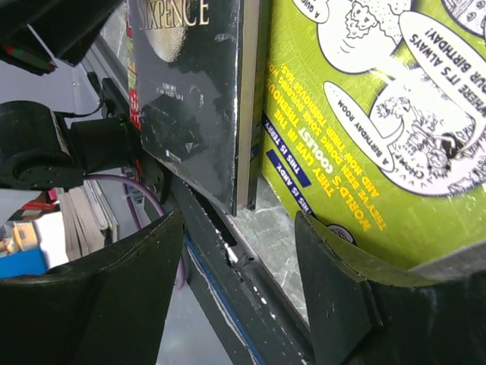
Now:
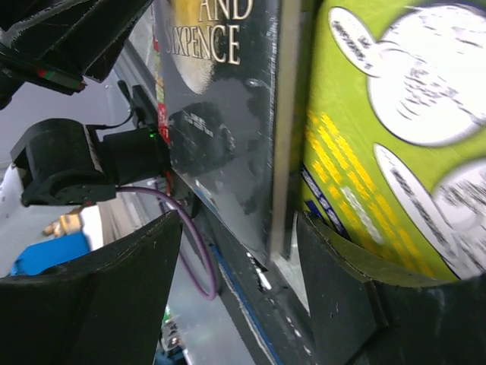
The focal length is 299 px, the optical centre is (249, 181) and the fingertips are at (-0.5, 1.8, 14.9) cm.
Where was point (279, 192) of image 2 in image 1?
[244, 137]
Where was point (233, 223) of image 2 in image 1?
[202, 182]
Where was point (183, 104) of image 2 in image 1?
[155, 77]
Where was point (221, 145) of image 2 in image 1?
[191, 106]
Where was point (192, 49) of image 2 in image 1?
[165, 20]
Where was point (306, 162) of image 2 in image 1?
[268, 113]
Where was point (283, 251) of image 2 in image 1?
[248, 203]
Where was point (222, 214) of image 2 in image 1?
[191, 175]
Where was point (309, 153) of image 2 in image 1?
[271, 104]
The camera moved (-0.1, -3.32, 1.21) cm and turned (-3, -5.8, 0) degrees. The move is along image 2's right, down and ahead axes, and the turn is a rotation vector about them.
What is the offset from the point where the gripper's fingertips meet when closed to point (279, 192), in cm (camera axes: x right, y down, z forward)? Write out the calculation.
Match in image 1: (244, 137)
Lens distortion: small
Without the rotation = (244, 137) rotated by (3, 5.8, 0) degrees = (274, 121)
Parallax in y = 121 − 192 = -71 px
Pixels from centre = 121 − 181 = -60 px
Depth = (focal length × move down − pixels from centre × move ahead) ÷ parallax = (299 × (-3.32) − (-60) × 1.21) ÷ (-71) = (-992.68 − (-72.6)) ÷ (-71) = -920.08 ÷ (-71) = 13.0 cm
Right of the camera = (x − centre x) × depth ÷ focal length = (279 − 249) × 13.0 ÷ 299 = 1.3 cm
Down from the camera = (y − centre y) × depth ÷ focal length = (192 − 181) × 13.0 ÷ 299 = 0.5 cm
From the fingertips = (right, down, depth) − fingertips = (1.3, 0.5, 13.0) − (-0.5, 1.8, 14.9) = (1.8, -1.3, -1.9) cm
Between the fingers? no
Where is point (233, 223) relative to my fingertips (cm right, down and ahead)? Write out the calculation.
Match in image 1: (202, 182)
Lens distortion: small
Without the rotation = (202, 182) rotated by (3, 5.8, 0) degrees = (233, 166)
Parallax in y = 166 − 223 = -57 px
Pixels from centre = 166 − 181 = -15 px
Depth = (focal length × move down − pixels from centre × move ahead) ÷ parallax = (299 × (-3.32) − (-15) × 1.21) ÷ (-57) = (-992.68 − (-18.15)) ÷ (-57) = -974.53 ÷ (-57) = 17.1 cm
Right of the camera = (x − centre x) × depth ÷ focal length = (233 − 249) × 17.1 ÷ 299 = -0.9 cm
Down from the camera = (y − centre y) × depth ÷ focal length = (223 − 181) × 17.1 ÷ 299 = 2.4 cm
From the fingertips = (right, down, depth) − fingertips = (-0.9, 2.4, 17.1) − (-0.5, 1.8, 14.9) = (-0.4, 0.6, 2.2) cm
Between the fingers? no
